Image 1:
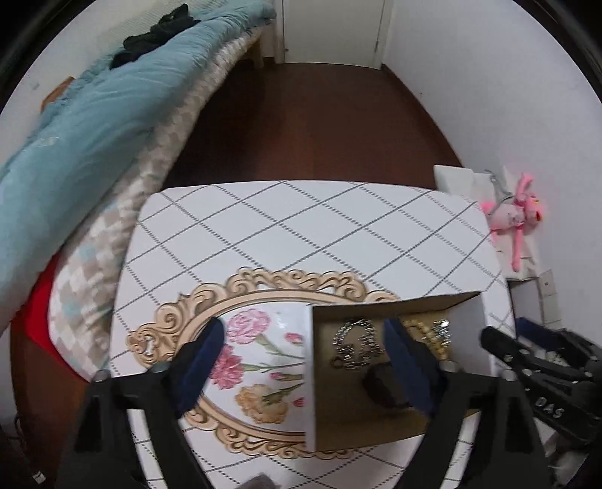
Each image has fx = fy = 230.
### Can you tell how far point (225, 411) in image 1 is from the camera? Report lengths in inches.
About 7.4 inches.

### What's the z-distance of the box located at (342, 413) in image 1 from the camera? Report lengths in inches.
Estimated at 7.5 inches.

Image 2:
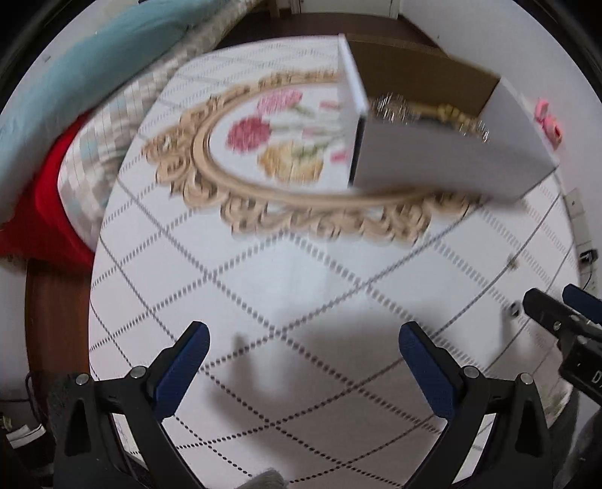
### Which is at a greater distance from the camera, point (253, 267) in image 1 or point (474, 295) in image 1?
The more distant is point (253, 267) in image 1.

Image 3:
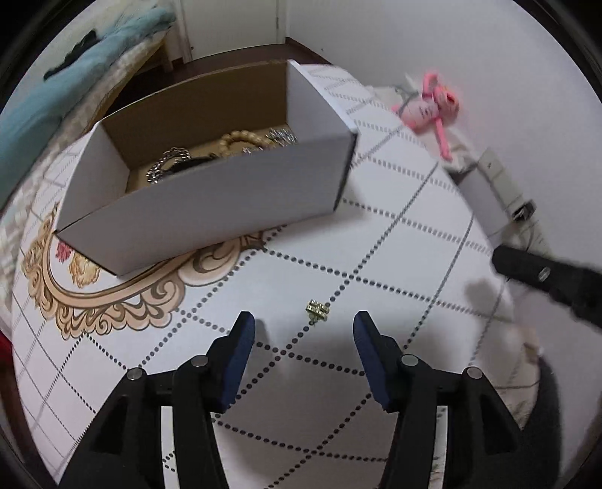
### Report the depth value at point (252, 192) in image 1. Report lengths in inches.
11.7 inches, roughly.

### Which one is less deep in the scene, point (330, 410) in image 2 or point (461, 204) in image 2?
That's point (330, 410) in image 2.

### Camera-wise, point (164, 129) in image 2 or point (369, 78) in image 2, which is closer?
It's point (369, 78) in image 2.

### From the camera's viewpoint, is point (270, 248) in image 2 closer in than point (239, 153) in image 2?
Yes

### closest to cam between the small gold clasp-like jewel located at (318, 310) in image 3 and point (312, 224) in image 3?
The nearer one is the small gold clasp-like jewel located at (318, 310) in image 3.

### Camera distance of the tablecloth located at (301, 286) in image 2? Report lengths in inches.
About 5.8 inches from the camera.

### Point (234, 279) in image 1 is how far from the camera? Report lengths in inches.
Maybe 9.8 inches.

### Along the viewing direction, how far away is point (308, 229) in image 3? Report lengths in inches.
It's 6.1 inches away.

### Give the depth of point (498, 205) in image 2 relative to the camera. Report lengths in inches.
The depth is 5.9 inches.

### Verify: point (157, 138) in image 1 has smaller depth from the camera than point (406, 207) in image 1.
No

